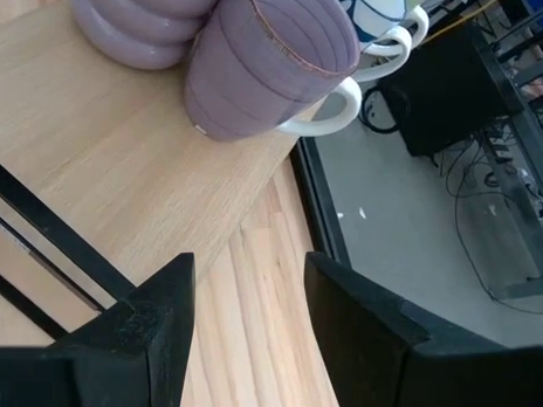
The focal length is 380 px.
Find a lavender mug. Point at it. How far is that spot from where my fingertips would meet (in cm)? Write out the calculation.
Where the fingertips would meet: pixel (255, 266), depth ≈ 10.9 cm
Lavender mug: pixel (276, 48), depth ≈ 19.5 cm
Forward = object depth - fingertip depth = 19.5 - 10.9 = 8.6 cm
Right of the fingertips ≈ 1.9 cm
Down from the fingertips ≈ -9.7 cm
Total distance = √(forward² + right² + down²) = √(8.6² + 1.9² + (-9.7)²) = 13.1 cm
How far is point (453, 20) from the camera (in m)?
2.550
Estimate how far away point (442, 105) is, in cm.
219.1
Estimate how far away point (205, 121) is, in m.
0.264
